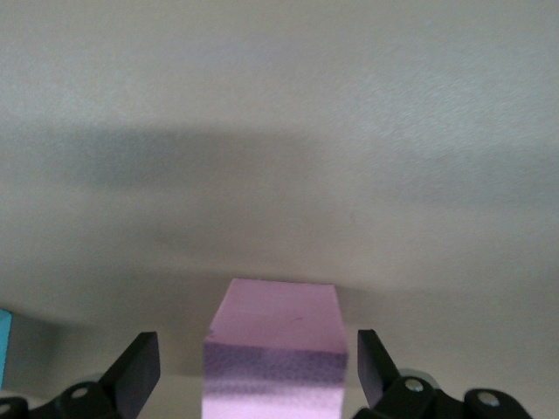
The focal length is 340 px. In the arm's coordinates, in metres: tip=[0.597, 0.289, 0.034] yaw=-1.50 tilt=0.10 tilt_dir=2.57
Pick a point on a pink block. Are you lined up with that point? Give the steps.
Pink block: at (276, 348)
Going straight down, the gripper lands at: (259, 333)
Gap right in the image ≈ 0.011 m
Gap up in the image ≈ 0.008 m, after correcting for the viewing angle (in raw pixels, the point is below the landing spot)
Image right, in the arm's axes = (cos(yaw), sin(yaw)) = (cos(-1.50), sin(-1.50)) = (0.071, -0.997)
Image up, in the arm's axes = (-sin(yaw), cos(yaw)) = (0.997, 0.071)
Move = gap right · image right + gap up · image up = 0.011 · (0.071, -0.997) + 0.008 · (0.997, 0.071) = (0.009, -0.010) m
Goal = tip + move = (0.597, 0.289) + (0.009, -0.010) = (0.606, 0.279) m
Distance to move = √(0.009² + (-0.010)²) = 0.013 m
Lined up (within 0.02 m)? 0.013 < 0.02, so yes
